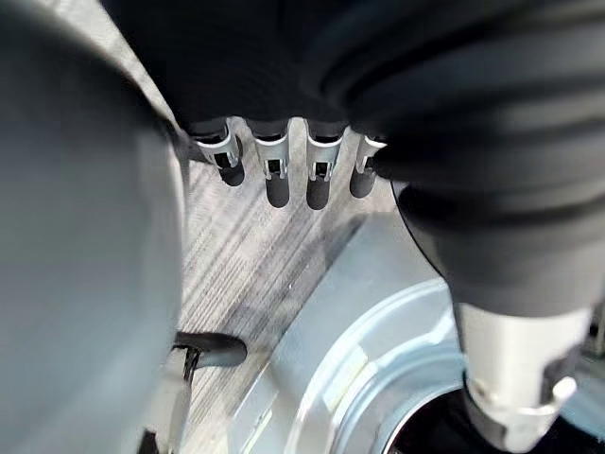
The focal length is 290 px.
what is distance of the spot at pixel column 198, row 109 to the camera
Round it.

9 centimeters

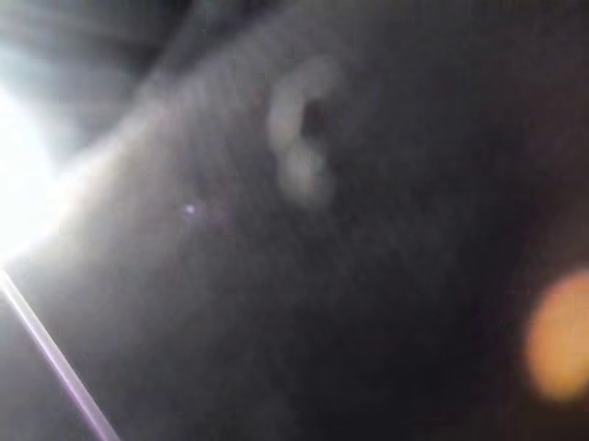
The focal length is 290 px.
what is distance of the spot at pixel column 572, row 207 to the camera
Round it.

6 centimeters

